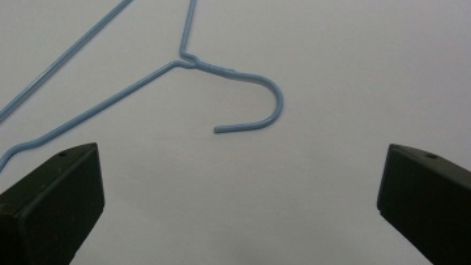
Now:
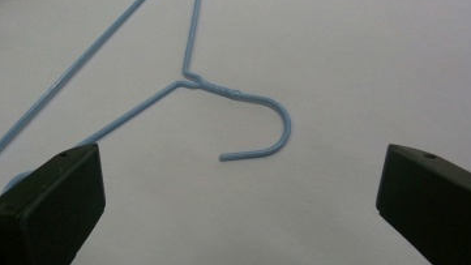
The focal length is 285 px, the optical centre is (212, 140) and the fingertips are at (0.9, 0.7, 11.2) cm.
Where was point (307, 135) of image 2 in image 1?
[299, 110]
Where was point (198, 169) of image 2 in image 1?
[193, 140]
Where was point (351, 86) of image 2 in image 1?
[342, 68]
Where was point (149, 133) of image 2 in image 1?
[145, 108]
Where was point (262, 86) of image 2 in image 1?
[256, 66]
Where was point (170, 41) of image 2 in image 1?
[167, 25]
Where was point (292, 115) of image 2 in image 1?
[285, 92]
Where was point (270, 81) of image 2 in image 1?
[264, 62]
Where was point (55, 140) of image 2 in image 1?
[52, 114]
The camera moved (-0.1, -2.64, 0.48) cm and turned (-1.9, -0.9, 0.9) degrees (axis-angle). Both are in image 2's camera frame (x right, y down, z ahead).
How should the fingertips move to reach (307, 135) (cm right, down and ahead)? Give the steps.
Match in image 1: (299, 110)
Lens distortion: small
Without the rotation = (299, 110) rotated by (1.9, 0.9, -0.9) degrees = (304, 99)
Parallax in y = 99 - 135 = -36 px
Pixels from centre = 99 - 140 = -41 px
Depth = (focal length * move down - pixels from centre * move ahead) / parallax = (285 * (-2.64) - (-41) * 0.48) / (-36) = (-752.4 - (-19.68)) / (-36) = -732.72 / (-36) = 20.4 cm
Right of the camera = (x - centre x) * depth / focal length = (307 - 212) * 20.4 / 285 = 6.8 cm
Down from the camera = (y - centre y) * depth / focal length = (135 - 140) * 20.4 / 285 = -0.4 cm
From the fingertips = (right, down, depth) - fingertips = (6.8, -0.4, 20.4) - (0.9, 0.7, 11.2) = (5.9, -1.1, 9.2) cm
Would closing now pinch that exact spot? no
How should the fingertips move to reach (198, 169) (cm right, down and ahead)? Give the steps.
Match in image 1: (193, 140)
Lens distortion: small
Without the rotation = (193, 140) rotated by (1.9, 0.9, -0.9) degrees = (197, 131)
Parallax in y = 131 - 169 = -38 px
Pixels from centre = 131 - 140 = -9 px
Depth = (focal length * move down - pixels from centre * move ahead) / parallax = (285 * (-2.64) - (-9) * 0.48) / (-38) = (-752.4 - (-4.32)) / (-38) = -748.08 / (-38) = 19.7 cm
Right of the camera = (x - centre x) * depth / focal length = (198 - 212) * 19.7 / 285 = -1.0 cm
Down from the camera = (y - centre y) * depth / focal length = (169 - 140) * 19.7 / 285 = 2.0 cm
From the fingertips = (right, down, depth) - fingertips = (-1.0, 2.0, 19.7) - (0.9, 0.7, 11.2) = (-1.9, 1.3, 8.5) cm
Would closing now pinch that exact spot? no
